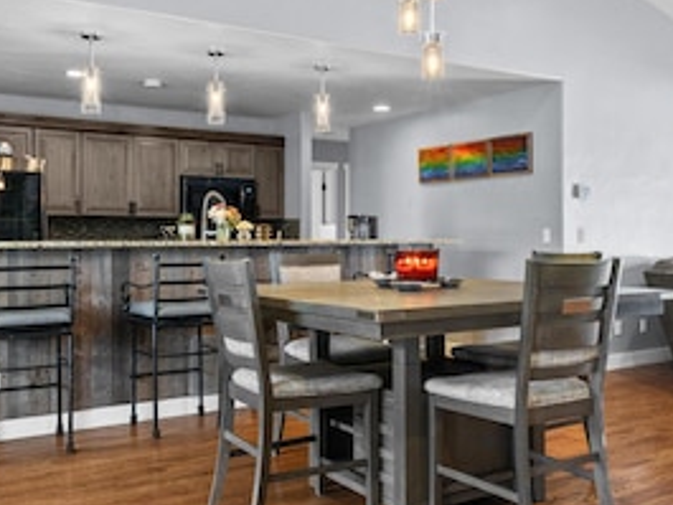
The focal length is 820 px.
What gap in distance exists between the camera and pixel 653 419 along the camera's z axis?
4.58 metres

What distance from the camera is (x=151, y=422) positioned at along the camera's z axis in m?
4.70

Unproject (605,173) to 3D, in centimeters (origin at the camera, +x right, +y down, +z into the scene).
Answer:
(214, -62, 642)

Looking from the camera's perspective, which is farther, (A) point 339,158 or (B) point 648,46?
(A) point 339,158

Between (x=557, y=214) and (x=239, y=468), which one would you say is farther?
(x=557, y=214)

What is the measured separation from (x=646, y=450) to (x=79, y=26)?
3780 mm

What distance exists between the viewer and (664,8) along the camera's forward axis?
680cm

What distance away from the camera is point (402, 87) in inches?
255

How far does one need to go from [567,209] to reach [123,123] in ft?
13.0

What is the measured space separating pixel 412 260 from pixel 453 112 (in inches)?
166

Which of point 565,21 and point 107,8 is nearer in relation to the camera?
point 107,8

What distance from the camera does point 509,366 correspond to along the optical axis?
9.98 feet

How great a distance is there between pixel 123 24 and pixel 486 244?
3.52 meters

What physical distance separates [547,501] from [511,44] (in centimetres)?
369

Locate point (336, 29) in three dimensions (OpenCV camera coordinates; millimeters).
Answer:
(7, -1362, 5035)

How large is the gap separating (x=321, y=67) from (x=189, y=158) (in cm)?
242

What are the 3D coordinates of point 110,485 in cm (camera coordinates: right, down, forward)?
(-95, 99, 348)

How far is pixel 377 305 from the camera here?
103 inches

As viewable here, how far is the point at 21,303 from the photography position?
449 centimetres

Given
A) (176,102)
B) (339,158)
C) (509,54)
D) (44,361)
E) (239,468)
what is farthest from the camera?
(339,158)

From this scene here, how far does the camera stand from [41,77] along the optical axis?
6.16 m

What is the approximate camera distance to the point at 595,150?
20.9ft

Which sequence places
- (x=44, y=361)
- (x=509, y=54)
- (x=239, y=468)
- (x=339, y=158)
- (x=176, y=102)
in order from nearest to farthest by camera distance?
(x=239, y=468), (x=44, y=361), (x=509, y=54), (x=176, y=102), (x=339, y=158)
